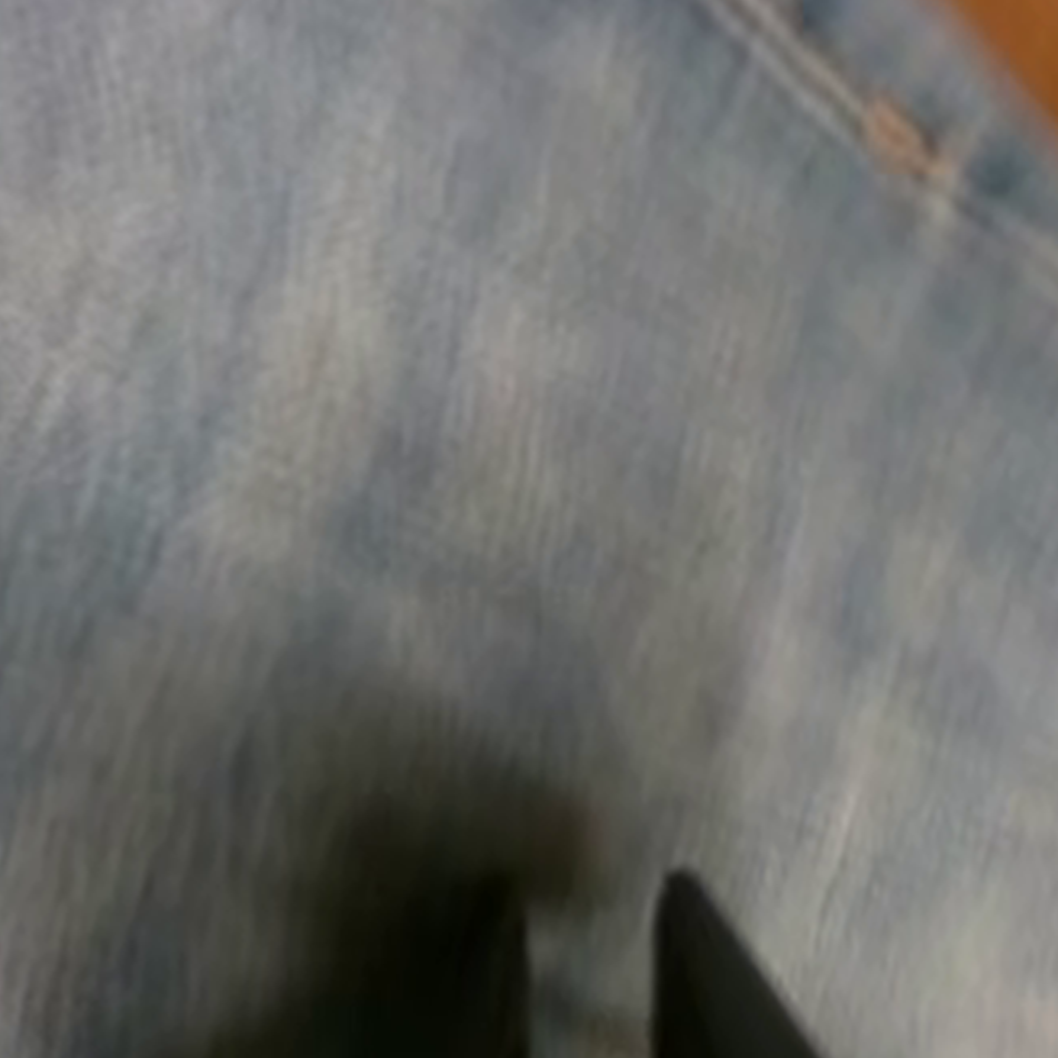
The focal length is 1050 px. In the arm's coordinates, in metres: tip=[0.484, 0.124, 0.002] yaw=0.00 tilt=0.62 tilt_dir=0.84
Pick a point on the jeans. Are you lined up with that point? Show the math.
Jeans: pixel (385, 430)
Going straight down, the gripper lands at: (534, 879)
Error right in the image ≈ -0.015 m
Error up in the image ≈ 0.045 m
Image right, in the arm's axes = (cos(yaw), sin(yaw)) = (cos(0.00), sin(0.00)) = (1.000, 0.000)
Image up, in the arm's axes = (-sin(yaw), cos(yaw)) = (0.000, 1.000)
Move = error right × image right + error up × image up = -0.015 × (1.000, 0.000) + 0.045 × (0.000, 1.000) = (-0.015, 0.045) m
Goal = tip + move = (0.484, 0.124) + (-0.015, 0.045) = (0.469, 0.169) m
Distance to move = √((-0.015)² + 0.045²) = 0.047 m
Lined up (within 0.02 m)? 0.047 ≥ 0.02, so no
